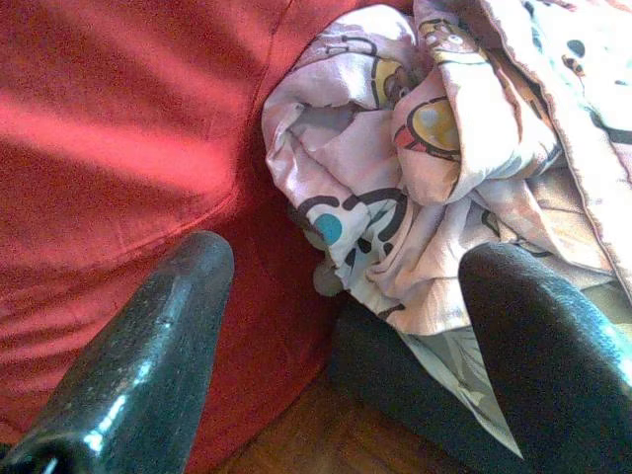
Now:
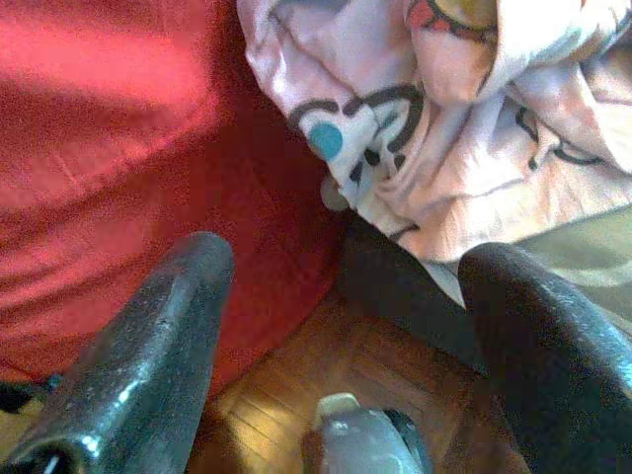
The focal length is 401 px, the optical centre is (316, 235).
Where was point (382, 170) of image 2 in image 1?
[373, 256]
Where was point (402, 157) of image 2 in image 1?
[390, 245]
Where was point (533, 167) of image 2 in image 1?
hidden
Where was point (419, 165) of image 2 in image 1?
[404, 252]
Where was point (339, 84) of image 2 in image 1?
[340, 185]
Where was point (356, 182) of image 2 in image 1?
[350, 266]
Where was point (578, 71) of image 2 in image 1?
[524, 185]
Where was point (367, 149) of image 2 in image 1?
[361, 238]
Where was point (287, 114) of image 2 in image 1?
[297, 205]
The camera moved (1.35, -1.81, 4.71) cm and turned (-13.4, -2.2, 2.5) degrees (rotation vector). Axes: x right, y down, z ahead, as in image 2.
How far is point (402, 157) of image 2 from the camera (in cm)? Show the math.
Same point in image 1: (390, 245)
Lens distortion: small
With the camera's turn undone = (390, 245) rotated by (13.4, 2.2, -2.5) degrees = (406, 146)
Shift in y = 146 - 157 = -11 px
Pixels from centre = 146 - 235 = -89 px
Depth = (focal length * move down - pixels from centre * move ahead) / shift = (401 * (-1.81) - (-89) * 4.71) / (-11) = (-725.81 - (-419.19)) / (-11) = -306.62 / (-11) = 27.9 cm
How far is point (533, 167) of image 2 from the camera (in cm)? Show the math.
Same point in image 1: hidden, so can't triangulate
Depth ≈ 26.1 cm
